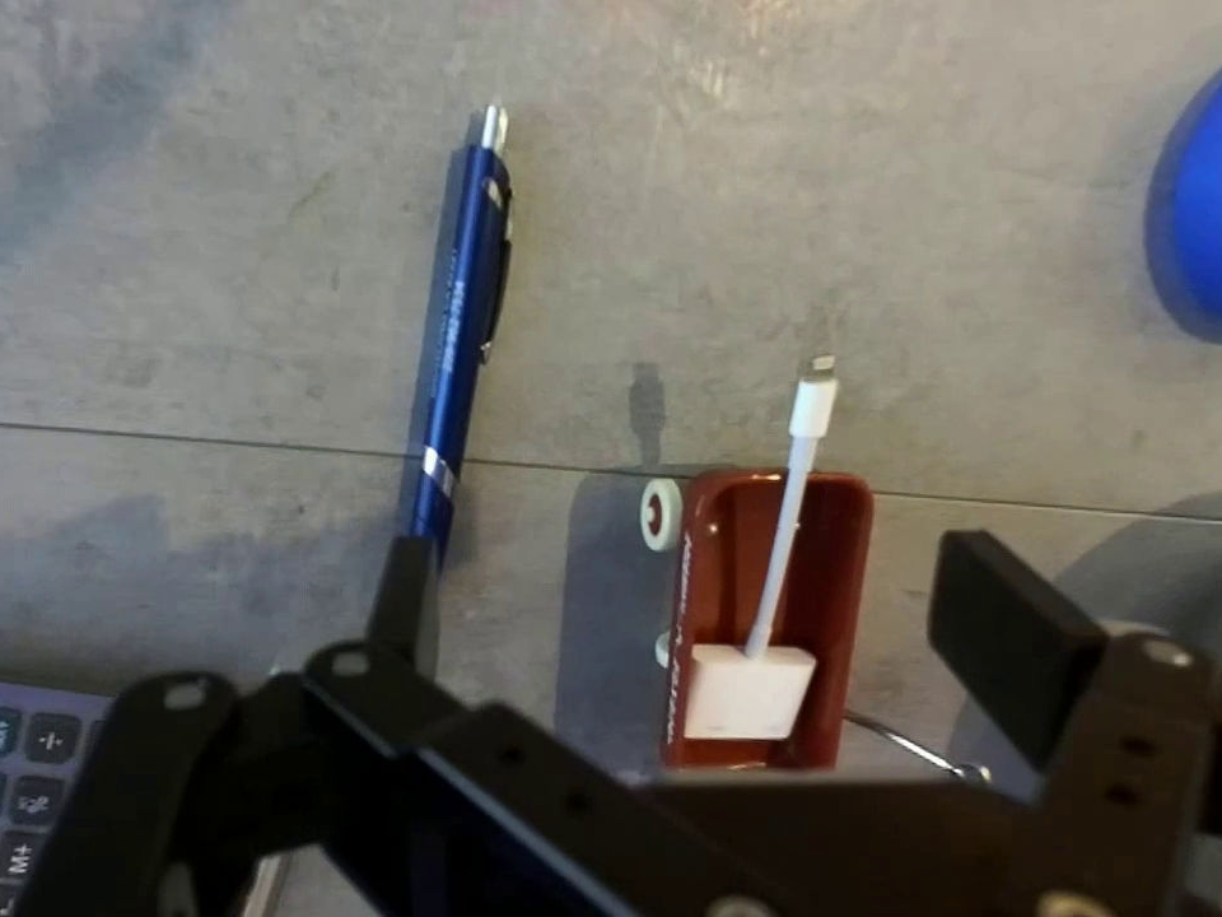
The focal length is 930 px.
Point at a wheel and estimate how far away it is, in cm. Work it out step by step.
Position in the image: (662, 513)
Edges: (657, 552), (662, 478)
Span in the image = sqrt((662 - 657)^2 + (552 - 478)^2) = 74 px
Real span ≈ 2.1 cm
Distance = focal length * real span / span in the image = 930 * 2.1 / 74 = 26.4 cm
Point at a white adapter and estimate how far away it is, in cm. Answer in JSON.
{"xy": [750, 693], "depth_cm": 25.4}
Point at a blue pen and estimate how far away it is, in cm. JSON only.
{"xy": [457, 319], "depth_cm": 23.8}
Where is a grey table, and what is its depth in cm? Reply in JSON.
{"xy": [262, 254], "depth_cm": 23.2}
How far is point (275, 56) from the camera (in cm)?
21.9
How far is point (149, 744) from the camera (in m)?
0.099
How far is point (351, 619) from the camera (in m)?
0.268
